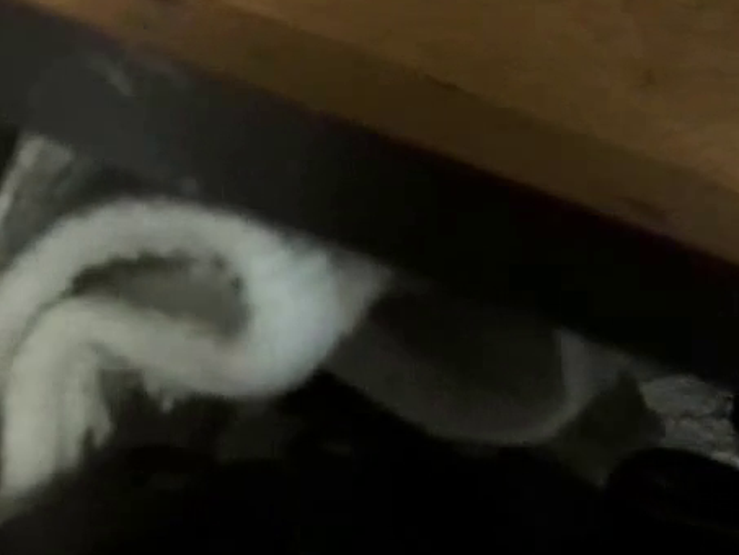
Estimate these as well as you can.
Using depth, how far is pixel (403, 22) from the white cloth at (283, 307)? No need to be exact. Don't use digits. eleven centimetres
Using depth, how far is pixel (490, 106) from pixel (648, 154)? No need to be exact. Don't use digits. four centimetres
Using depth, how far is pixel (336, 51) from pixel (630, 28)? No need to be exact. Don't use digits. six centimetres
Estimate how far from the lens the white cloth at (283, 307) is. No need to be exact. Don't use digits. fourteen centimetres
Compute the depth of pixel (490, 106) in camera coordinates. No need to be exact. Don't use digits. twenty-one centimetres
